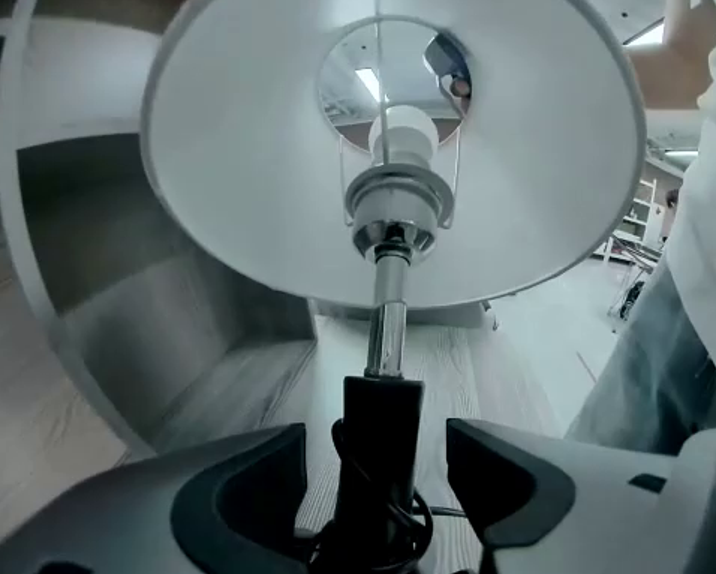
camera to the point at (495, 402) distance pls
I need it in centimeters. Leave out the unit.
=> 22.7
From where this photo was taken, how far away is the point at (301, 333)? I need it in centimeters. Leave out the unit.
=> 38.4
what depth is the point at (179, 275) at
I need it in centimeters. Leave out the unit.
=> 27.0
